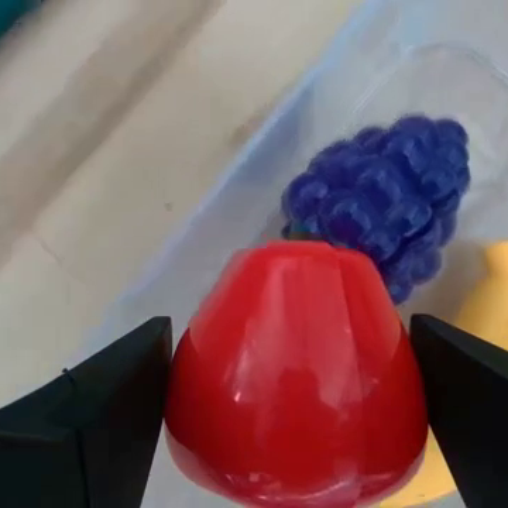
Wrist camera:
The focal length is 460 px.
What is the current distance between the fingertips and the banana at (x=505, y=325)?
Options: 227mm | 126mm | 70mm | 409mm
70mm
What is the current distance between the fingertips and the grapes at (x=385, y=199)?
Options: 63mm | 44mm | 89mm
44mm
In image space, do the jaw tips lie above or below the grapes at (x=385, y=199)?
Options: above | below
below
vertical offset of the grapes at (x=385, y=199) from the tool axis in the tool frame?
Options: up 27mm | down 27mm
up 27mm
